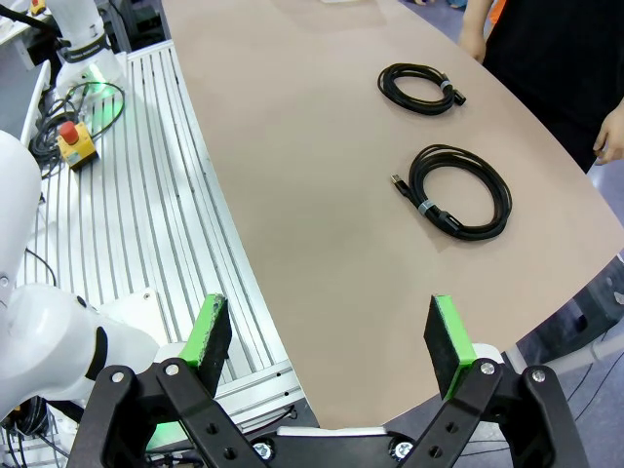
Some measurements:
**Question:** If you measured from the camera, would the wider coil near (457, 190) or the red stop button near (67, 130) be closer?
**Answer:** the wider coil

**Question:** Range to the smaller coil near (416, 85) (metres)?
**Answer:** Somewhere near 0.58 m.

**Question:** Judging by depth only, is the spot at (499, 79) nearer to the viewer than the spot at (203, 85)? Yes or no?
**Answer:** no

